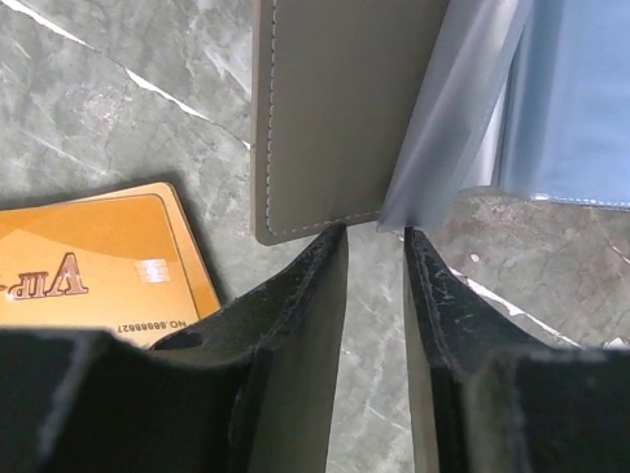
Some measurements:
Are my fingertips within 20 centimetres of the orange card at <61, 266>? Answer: yes
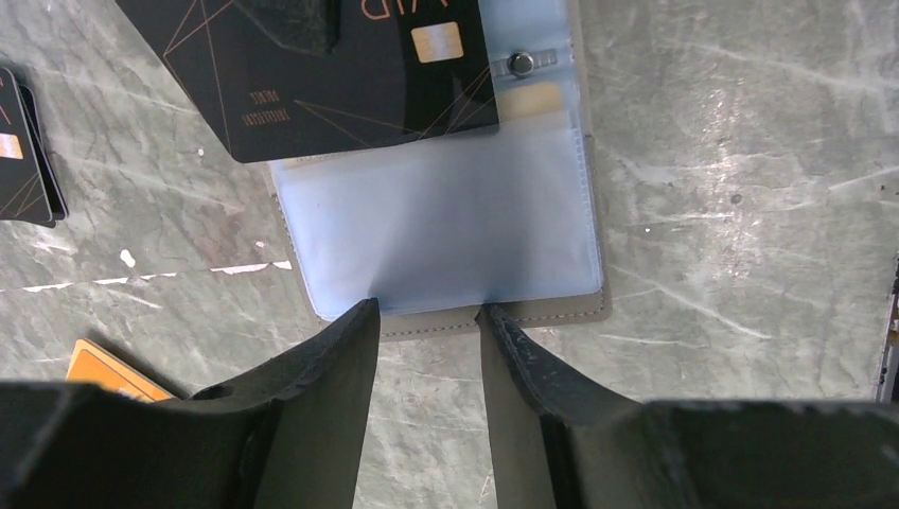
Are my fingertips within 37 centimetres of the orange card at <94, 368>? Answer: yes
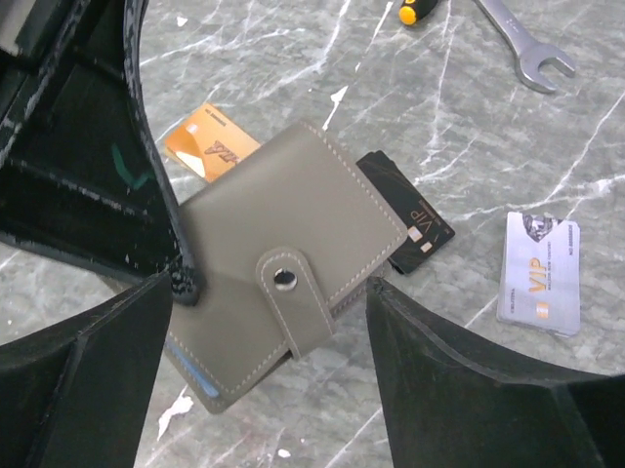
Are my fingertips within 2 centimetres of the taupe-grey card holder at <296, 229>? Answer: no
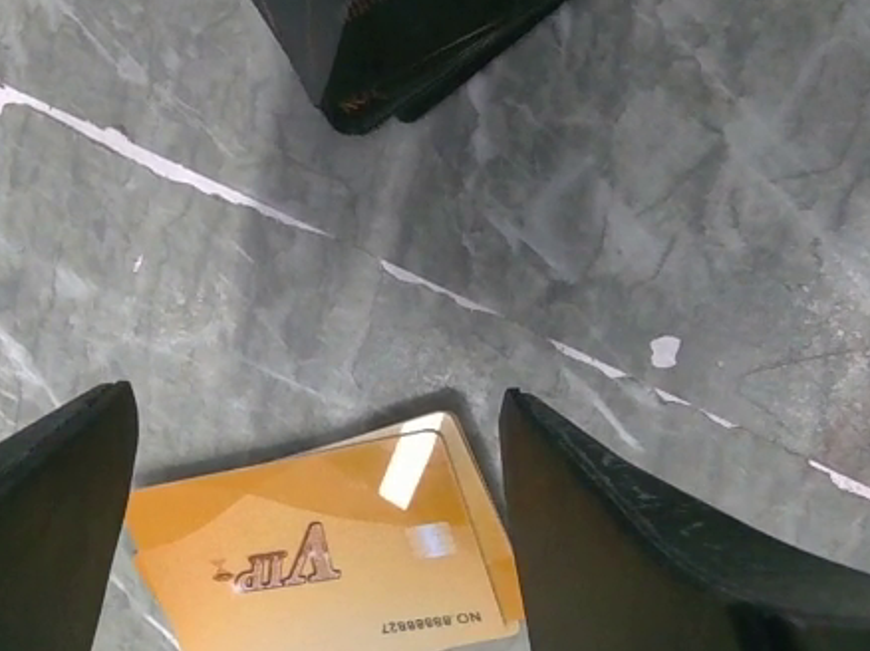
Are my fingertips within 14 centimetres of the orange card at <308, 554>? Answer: yes
